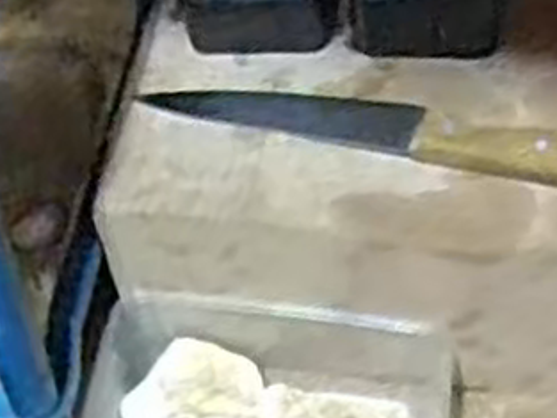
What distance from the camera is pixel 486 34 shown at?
0.69 m

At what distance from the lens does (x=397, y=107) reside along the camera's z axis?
658 millimetres

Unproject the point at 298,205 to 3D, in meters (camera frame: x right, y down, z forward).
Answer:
(0.009, -0.002, 0.630)

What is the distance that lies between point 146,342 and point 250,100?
14.5cm

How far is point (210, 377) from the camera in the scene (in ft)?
2.26

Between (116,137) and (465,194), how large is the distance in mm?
173

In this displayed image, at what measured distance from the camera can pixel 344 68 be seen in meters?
0.68

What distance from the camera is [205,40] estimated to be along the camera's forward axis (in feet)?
2.27

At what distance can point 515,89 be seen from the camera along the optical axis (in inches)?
26.03

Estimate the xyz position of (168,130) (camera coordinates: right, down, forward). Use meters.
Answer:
(-0.053, -0.038, 0.666)

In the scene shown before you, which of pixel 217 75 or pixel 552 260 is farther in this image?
pixel 217 75

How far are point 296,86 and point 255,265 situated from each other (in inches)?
3.71

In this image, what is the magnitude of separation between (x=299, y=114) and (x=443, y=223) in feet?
0.32

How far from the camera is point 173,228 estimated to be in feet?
2.10

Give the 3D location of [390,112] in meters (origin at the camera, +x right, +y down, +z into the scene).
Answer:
(0.054, -0.047, 0.658)

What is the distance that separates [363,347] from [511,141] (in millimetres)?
166

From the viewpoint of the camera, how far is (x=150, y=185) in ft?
2.10

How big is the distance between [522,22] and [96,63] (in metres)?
0.22

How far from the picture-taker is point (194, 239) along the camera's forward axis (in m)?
0.64
